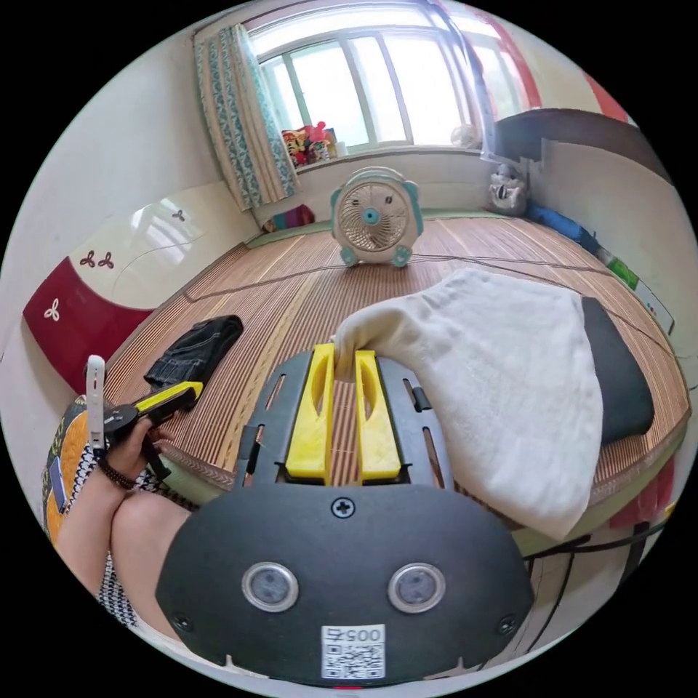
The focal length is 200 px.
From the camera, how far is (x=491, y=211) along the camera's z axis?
116.0cm

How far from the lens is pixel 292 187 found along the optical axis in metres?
1.377

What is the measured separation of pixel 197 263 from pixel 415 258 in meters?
1.406

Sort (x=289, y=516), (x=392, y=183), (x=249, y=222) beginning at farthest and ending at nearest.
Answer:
(x=249, y=222), (x=392, y=183), (x=289, y=516)

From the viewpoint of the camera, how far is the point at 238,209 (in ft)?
4.782

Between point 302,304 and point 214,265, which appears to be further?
point 214,265

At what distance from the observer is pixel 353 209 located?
2.062ft

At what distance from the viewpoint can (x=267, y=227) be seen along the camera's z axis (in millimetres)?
1727

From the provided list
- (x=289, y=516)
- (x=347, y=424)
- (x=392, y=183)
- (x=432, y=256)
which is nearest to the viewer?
(x=289, y=516)

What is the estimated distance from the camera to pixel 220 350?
527mm

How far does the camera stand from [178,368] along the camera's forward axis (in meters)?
0.471

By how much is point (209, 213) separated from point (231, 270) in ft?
2.027

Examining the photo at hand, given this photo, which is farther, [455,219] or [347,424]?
[455,219]

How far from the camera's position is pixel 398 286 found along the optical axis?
23.64 inches

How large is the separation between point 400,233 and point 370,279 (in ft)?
0.647

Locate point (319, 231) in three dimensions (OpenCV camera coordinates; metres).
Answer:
(-0.241, -0.914, 1.369)

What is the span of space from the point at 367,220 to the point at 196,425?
0.802 m

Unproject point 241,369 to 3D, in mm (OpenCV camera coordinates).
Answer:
(-285, 43, 484)

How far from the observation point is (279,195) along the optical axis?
1.383 m

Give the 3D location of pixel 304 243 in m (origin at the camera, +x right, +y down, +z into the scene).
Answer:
(-0.314, -0.727, 1.218)

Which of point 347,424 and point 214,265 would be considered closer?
point 347,424

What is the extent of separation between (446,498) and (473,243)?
1.051 m

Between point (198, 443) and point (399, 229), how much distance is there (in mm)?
861
